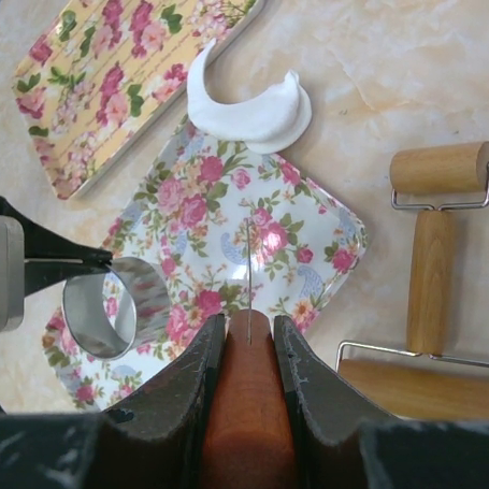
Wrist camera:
If one arm comes in from the left edge of the photo and another from the right, which arm is nearer to the brown wooden handle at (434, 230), left or right? right
Would cropping away the right half of this picture keep the brown wooden handle in view? no
